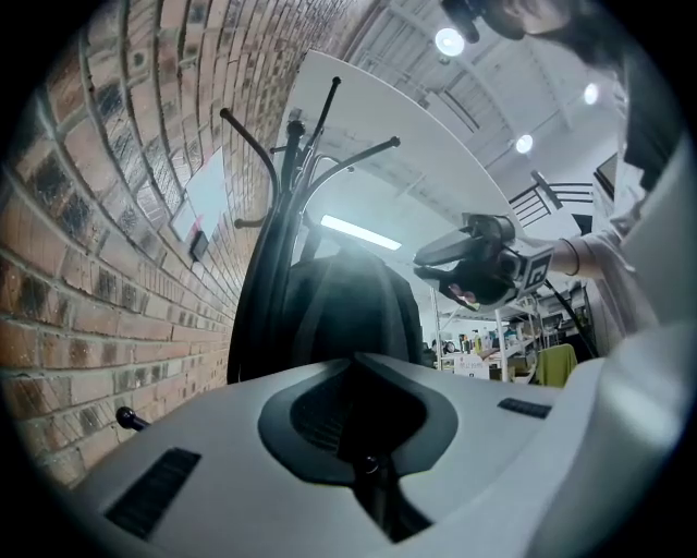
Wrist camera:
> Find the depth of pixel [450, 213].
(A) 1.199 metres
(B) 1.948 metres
(B) 1.948 metres
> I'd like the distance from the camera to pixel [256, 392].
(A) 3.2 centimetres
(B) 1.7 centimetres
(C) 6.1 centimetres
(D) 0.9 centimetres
(C) 6.1 centimetres
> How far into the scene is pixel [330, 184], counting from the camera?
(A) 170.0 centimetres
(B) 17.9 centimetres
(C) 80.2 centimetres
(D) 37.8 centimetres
(A) 170.0 centimetres
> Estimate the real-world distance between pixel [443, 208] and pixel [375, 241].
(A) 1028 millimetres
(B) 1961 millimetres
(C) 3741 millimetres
(A) 1028 millimetres
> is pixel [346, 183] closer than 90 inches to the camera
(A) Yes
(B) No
(A) Yes
